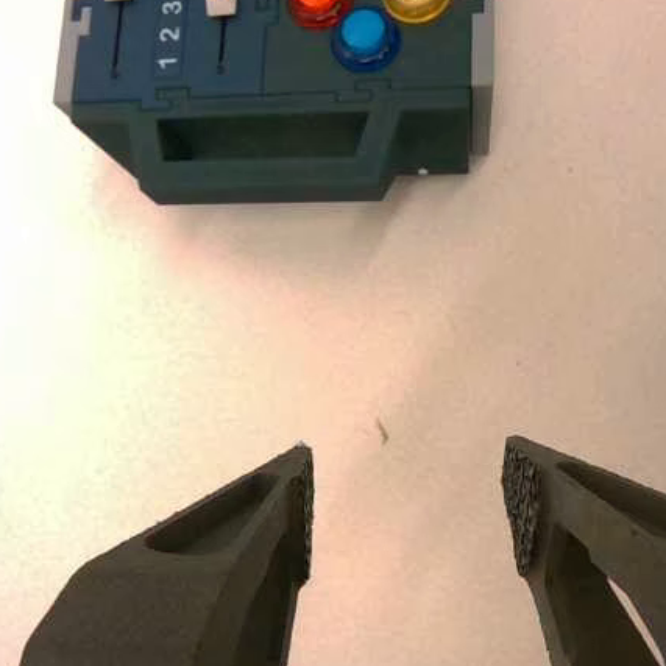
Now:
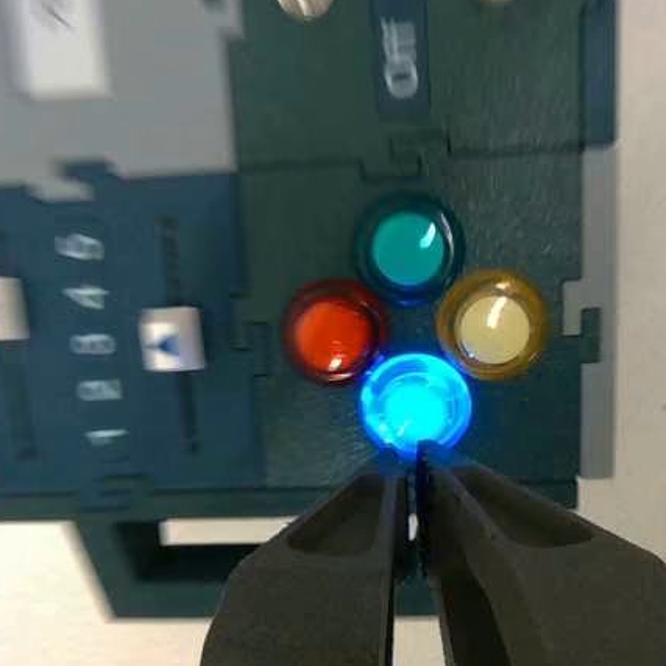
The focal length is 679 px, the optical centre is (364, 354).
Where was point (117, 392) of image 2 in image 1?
[177, 35]
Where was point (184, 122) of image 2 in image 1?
out of view
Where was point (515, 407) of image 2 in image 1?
[429, 34]
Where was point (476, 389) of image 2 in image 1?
[405, 29]
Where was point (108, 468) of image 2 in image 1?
[163, 83]
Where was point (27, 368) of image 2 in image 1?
[124, 23]
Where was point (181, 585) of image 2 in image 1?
[190, 161]
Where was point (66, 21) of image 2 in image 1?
out of view
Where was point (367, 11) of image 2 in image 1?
out of view
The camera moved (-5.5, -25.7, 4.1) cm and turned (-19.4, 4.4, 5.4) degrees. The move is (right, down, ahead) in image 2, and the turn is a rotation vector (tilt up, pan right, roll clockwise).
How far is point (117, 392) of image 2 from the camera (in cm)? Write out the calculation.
Match in image 1: (177, 35)
Lens distortion: small
With the camera's turn undone = (177, 35) rotated by (19.4, -4.4, -5.4) degrees = (8, -301)
Shift in y = -301 - 392 = -693 px
Pixels from centre = -301 - 354 = -655 px
Depth = (focal length * move down - pixels from centre * move ahead) / shift = (679 * (-25.7) - (-655) * 4.1) / (-693) = (-17450.3 - (-2685.5)) / (-693) = -14764.8 / (-693) = 21.3 cm
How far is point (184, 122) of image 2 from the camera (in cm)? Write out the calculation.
Match in image 1: out of view, so can't triangulate
Depth ≈ 19.4 cm
